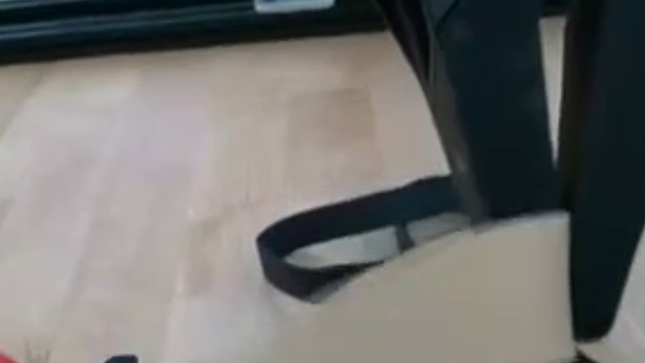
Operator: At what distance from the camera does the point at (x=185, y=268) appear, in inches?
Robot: It's 12.5 in away.
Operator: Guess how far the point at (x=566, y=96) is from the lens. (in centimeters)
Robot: Close to 9.8 cm.
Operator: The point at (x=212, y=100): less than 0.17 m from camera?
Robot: No
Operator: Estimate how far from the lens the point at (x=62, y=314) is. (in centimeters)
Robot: About 29.6 cm.
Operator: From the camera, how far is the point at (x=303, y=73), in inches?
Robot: The depth is 17.8 in.
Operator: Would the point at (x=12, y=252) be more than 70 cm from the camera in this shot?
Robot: No
